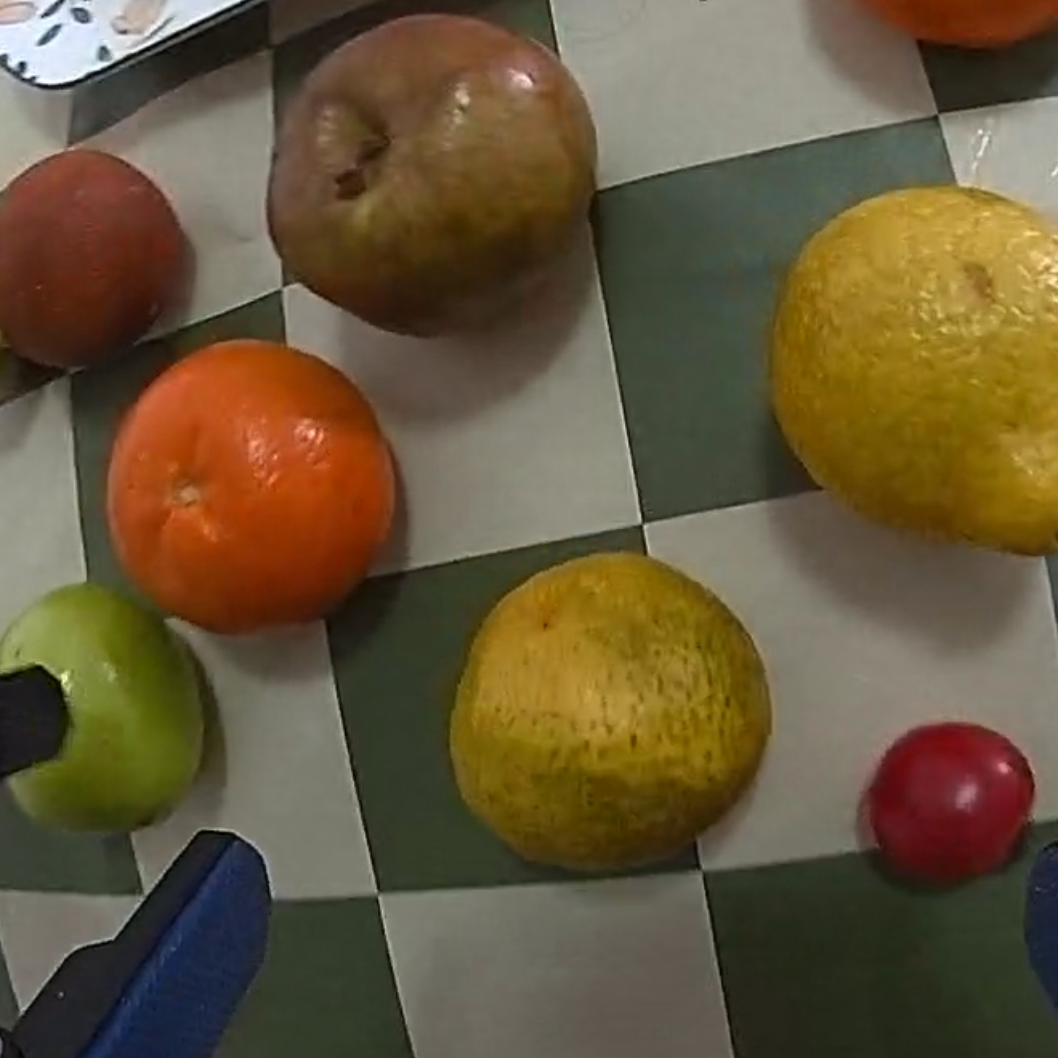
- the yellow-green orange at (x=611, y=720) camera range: 15.3 centimeters.
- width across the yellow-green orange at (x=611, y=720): 5.5 centimeters.
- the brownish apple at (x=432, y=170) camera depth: 15.7 centimeters.
